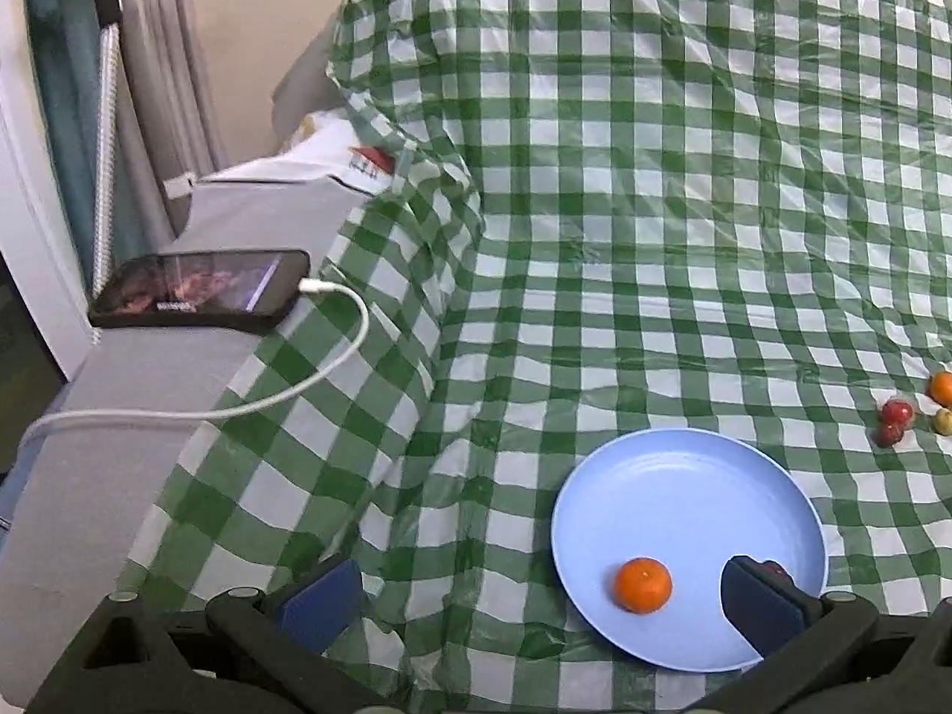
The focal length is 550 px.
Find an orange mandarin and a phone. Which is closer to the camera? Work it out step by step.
Orange mandarin: pixel (642, 584), depth ≈ 33.8 cm
Phone: pixel (201, 288), depth ≈ 30.6 cm
Compare the depths: 30.6 < 33.8
Closer to the camera: phone
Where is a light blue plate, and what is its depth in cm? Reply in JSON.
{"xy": [681, 480], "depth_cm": 42.1}
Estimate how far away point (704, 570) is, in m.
0.371
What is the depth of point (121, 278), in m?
0.303
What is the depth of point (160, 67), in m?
0.582
